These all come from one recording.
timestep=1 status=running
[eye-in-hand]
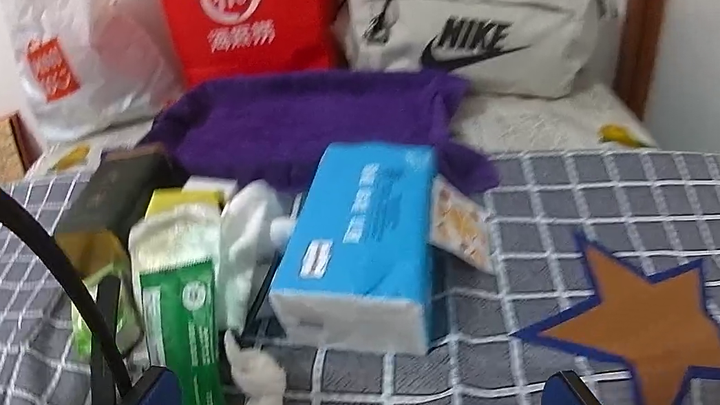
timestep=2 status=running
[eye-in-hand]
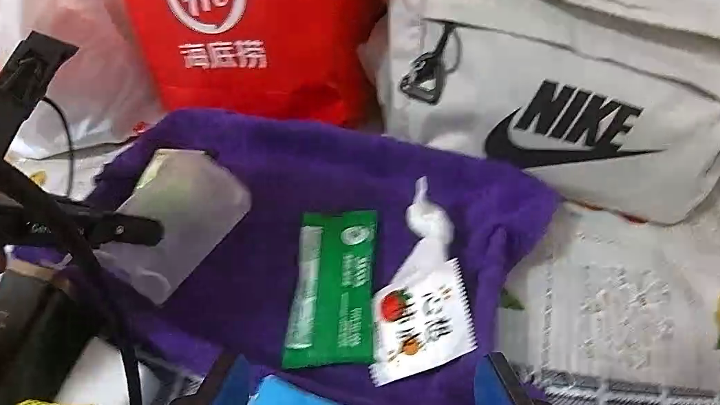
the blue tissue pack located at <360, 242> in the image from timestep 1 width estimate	88 mm
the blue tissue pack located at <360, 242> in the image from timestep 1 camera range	251 mm
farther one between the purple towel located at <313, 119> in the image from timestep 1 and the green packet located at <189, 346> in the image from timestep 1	the purple towel
